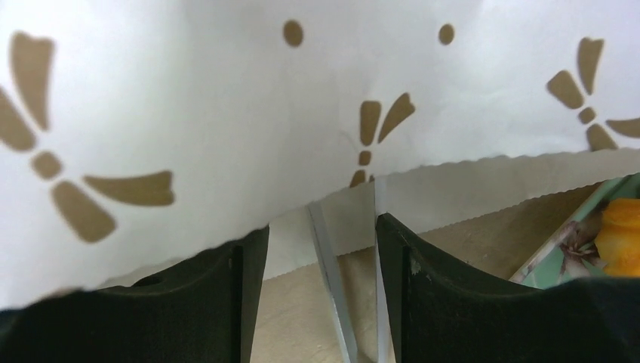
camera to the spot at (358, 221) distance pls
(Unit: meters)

The spot at (358, 221) sits about 0.171m away.

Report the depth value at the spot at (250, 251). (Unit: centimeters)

Somewhere near 11.3cm.

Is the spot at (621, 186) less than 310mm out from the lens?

Yes

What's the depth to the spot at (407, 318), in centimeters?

It's 9.6cm away.

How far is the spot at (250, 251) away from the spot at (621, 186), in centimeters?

Looks like 15.7cm.

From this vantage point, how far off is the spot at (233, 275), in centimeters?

That's 9.3cm.

